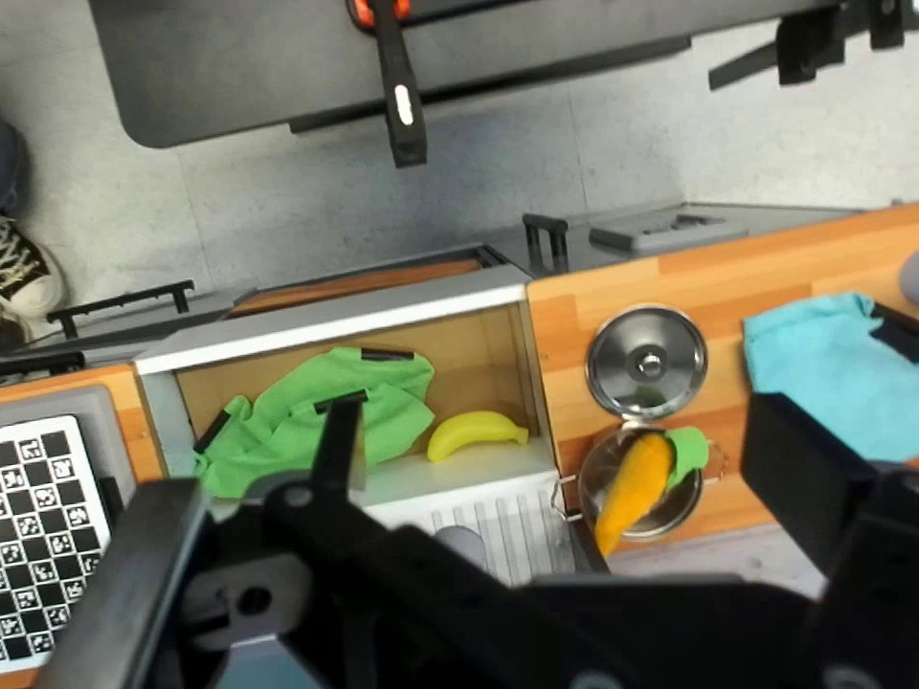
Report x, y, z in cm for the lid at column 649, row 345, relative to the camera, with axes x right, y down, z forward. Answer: (16.8, 0.0, 55.7)
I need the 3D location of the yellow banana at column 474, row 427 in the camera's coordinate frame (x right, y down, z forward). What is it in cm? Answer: (3.5, 7.8, 67.1)
